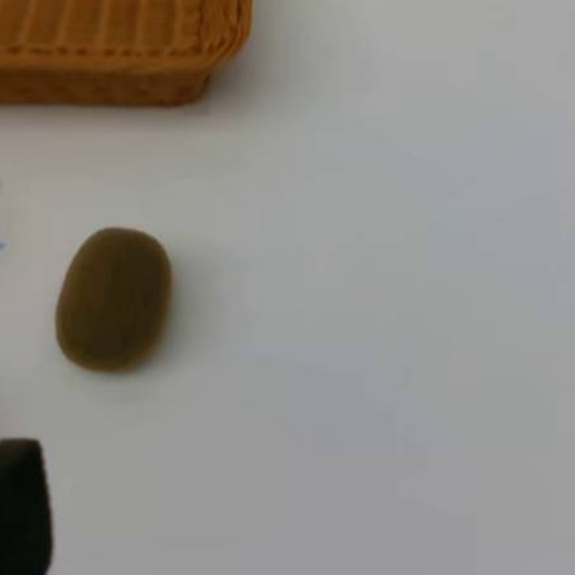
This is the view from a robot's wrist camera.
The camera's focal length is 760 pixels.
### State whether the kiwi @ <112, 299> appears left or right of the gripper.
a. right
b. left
b.

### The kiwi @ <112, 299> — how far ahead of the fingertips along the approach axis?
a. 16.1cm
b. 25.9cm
b.

